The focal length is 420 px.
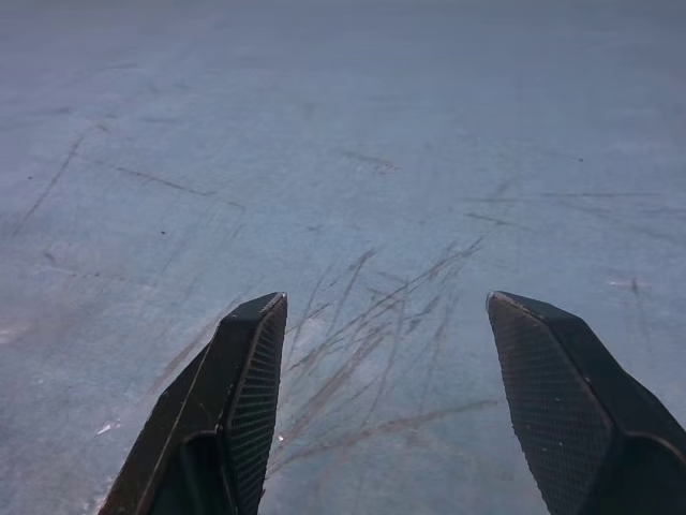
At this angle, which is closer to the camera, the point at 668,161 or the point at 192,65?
the point at 668,161

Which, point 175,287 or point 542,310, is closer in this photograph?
point 542,310

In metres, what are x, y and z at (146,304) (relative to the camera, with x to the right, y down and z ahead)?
(-0.081, 0.019, 0.171)

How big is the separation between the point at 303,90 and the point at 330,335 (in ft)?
0.64

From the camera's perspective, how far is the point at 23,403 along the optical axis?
0.473 ft

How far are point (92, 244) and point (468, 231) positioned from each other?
17.8 cm

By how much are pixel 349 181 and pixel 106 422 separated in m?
0.15

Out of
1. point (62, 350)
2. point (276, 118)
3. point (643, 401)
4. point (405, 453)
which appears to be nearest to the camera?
point (643, 401)

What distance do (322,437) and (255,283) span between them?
70 millimetres

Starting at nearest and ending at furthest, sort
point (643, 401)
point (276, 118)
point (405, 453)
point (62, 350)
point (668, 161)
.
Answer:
point (643, 401)
point (405, 453)
point (62, 350)
point (668, 161)
point (276, 118)

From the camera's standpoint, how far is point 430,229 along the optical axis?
7.55 inches

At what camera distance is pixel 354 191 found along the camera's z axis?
0.21 metres

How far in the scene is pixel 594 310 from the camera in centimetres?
15.9

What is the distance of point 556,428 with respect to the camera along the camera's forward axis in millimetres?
72

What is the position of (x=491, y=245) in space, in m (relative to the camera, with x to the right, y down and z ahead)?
(0.066, -0.005, 0.184)

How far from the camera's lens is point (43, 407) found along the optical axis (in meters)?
0.14

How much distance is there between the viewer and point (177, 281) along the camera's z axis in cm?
17.8

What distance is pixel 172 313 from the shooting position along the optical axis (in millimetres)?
167

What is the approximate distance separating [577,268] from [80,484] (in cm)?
19.6

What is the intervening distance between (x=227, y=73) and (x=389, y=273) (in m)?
0.23

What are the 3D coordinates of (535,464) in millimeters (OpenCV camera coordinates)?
(38, 40, 80)

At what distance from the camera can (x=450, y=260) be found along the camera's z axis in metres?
0.18

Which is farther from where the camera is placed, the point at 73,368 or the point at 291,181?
the point at 291,181
